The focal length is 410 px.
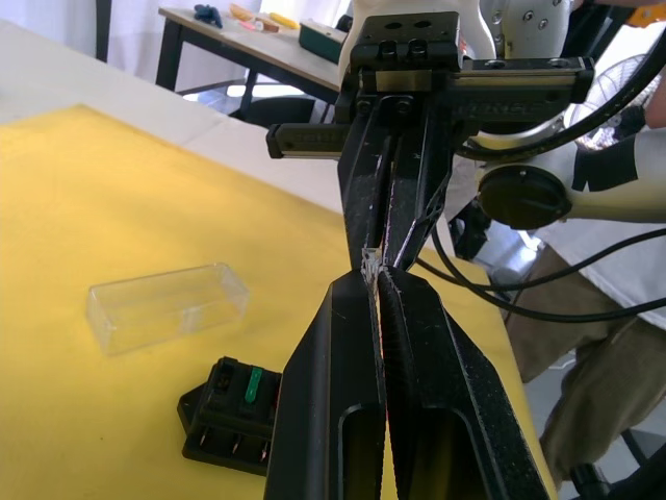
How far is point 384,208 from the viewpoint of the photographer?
0.371 ft

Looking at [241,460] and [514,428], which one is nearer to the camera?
[514,428]

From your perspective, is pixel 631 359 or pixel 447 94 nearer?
pixel 447 94

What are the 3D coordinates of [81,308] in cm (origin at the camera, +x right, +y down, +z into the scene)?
(-14.8, 3.6, 24.4)

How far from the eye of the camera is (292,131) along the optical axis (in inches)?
6.76

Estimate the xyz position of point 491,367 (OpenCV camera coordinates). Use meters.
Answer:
(0.026, 0.019, 0.067)

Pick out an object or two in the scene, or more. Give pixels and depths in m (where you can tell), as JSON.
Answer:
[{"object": "clear cover", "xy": [165, 306]}, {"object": "fuse", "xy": [370, 264], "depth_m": 0.097}]

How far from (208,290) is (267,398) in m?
0.109

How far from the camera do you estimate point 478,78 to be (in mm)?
134

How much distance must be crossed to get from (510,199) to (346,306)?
259mm

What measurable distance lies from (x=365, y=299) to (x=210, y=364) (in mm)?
195

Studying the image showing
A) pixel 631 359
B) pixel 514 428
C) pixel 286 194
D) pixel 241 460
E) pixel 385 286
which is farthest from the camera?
pixel 631 359

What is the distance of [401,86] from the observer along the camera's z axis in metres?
0.140

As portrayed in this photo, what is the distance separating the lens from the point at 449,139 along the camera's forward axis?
0.139 metres

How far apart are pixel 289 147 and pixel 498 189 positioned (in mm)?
182

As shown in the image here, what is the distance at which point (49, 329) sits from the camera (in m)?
0.226

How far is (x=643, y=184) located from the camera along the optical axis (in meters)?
0.276

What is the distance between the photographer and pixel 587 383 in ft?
2.986
